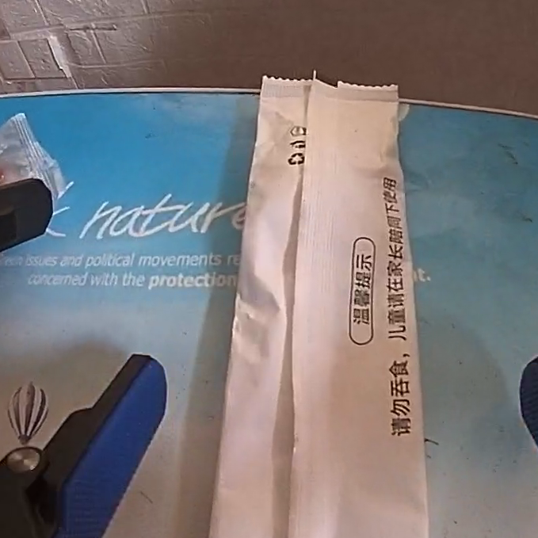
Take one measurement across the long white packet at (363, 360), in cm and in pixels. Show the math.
Physical size: about 3.3 cm
Edges: (291, 362), (417, 360)
Size in pixels = sqrt((417 - 291)^2 + (362 - 360)^2) = 126 px
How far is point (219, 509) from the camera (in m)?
0.097
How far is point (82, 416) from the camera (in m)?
0.080
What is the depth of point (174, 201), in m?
0.165
